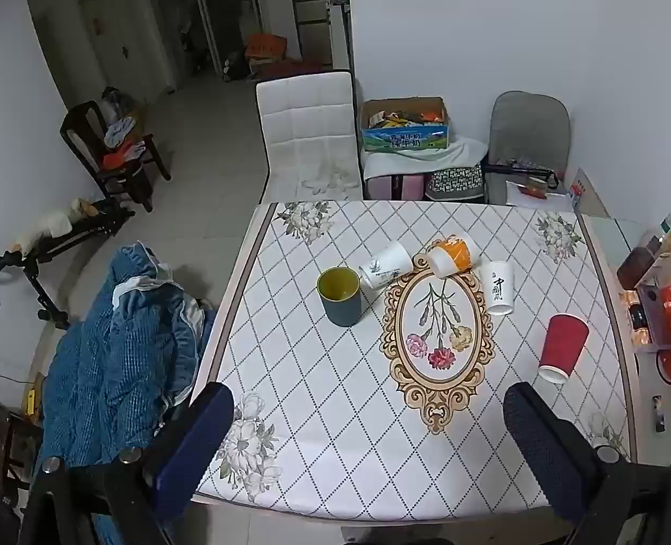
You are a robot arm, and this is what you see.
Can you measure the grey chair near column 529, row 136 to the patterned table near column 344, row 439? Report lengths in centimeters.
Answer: 139.1 centimetres
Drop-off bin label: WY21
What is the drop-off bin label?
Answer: WY21
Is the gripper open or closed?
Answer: The gripper is open.
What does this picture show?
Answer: Several cups sit on a table with a patterned white tablecloth, with chairs, a box and a blue blanket around it and two dark gripper fingers in the foreground.
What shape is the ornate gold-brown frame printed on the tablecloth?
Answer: The printed frame is roughly oval.
